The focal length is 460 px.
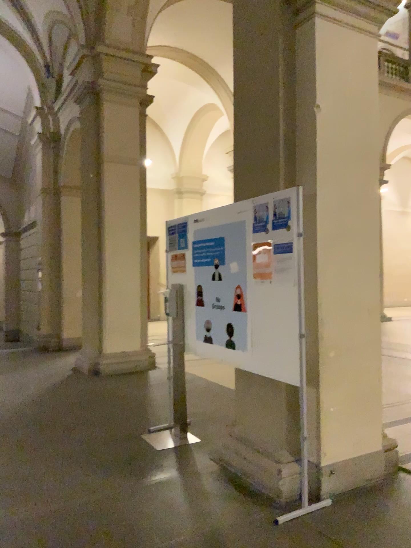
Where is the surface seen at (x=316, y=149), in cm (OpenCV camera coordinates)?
(72, -75, 292)

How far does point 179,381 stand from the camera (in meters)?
3.94

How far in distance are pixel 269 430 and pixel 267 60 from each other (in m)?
2.46

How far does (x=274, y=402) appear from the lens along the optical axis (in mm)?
2977

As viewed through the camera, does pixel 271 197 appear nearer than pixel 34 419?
Yes

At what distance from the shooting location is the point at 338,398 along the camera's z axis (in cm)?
295

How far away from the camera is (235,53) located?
3352 millimetres

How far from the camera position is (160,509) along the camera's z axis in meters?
2.73

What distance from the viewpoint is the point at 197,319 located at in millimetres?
3750

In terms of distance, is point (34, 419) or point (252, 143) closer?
point (252, 143)

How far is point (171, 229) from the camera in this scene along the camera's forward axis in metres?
4.07

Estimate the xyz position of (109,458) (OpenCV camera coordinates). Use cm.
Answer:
(-73, 146, 350)

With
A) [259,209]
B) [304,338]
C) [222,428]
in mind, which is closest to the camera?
[304,338]

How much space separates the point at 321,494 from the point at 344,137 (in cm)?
229

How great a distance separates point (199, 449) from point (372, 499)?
1.34m

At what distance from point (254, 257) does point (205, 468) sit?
1583mm

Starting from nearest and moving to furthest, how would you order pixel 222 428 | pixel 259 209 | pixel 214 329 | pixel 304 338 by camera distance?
pixel 304 338 → pixel 259 209 → pixel 214 329 → pixel 222 428

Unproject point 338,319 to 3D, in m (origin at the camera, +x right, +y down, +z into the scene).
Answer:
(0.87, 0.33, 2.97)

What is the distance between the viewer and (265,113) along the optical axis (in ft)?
10.1

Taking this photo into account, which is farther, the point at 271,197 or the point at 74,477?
the point at 74,477

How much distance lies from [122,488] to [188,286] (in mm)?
1594

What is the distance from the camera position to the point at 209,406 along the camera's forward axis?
4.71 m

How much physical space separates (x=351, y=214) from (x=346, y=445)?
59.8 inches
